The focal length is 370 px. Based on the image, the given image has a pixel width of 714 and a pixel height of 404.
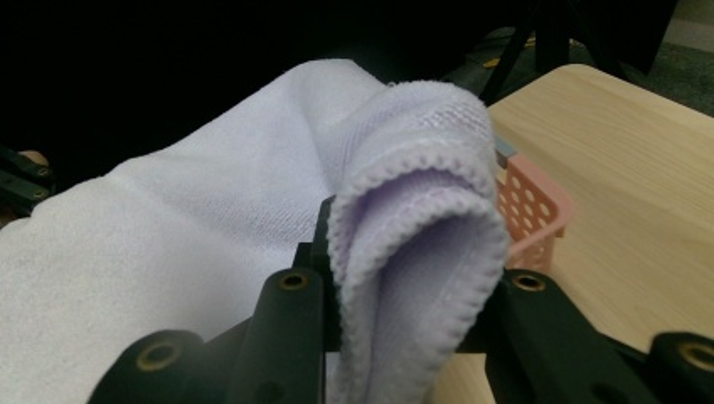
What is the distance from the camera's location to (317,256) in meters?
0.09

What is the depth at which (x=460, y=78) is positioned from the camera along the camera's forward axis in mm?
1417

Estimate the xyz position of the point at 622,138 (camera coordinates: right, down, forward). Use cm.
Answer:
(24.3, -5.8, 33.1)

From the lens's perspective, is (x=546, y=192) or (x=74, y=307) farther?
(x=546, y=192)

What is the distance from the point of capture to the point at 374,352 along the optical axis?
3.28 inches

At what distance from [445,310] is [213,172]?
0.461 ft

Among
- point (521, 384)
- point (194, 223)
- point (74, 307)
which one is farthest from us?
point (194, 223)

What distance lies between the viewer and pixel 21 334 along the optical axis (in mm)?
122

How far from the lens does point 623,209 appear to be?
0.29 metres

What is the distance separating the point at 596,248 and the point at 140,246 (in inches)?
11.96

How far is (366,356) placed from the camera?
0.08 m

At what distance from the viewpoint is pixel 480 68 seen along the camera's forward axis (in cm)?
141.6

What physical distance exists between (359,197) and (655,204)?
313 millimetres

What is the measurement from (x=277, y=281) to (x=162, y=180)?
0.13 m

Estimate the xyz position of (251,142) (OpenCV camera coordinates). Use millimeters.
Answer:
(-53, -31, 185)

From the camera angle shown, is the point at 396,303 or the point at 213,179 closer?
the point at 396,303

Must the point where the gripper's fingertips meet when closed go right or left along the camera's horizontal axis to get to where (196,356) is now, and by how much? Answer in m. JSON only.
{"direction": "left", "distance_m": 0.035}

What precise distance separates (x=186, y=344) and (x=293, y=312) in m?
0.02

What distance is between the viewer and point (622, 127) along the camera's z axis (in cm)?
33.8

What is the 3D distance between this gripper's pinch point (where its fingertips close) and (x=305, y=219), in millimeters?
61

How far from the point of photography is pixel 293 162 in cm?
17.5

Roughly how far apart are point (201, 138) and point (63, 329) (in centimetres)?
10.2

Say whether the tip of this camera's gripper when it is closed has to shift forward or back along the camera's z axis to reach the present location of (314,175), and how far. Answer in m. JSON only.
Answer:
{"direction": "forward", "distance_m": 0.055}

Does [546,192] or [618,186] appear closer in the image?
[546,192]

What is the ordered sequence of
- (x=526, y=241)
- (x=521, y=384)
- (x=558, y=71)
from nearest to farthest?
(x=521, y=384)
(x=526, y=241)
(x=558, y=71)

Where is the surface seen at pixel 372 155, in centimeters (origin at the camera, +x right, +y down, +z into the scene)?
(0.4, -1.0, 7.4)

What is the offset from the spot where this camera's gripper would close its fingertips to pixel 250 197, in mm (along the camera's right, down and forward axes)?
(-58, -11, 58)
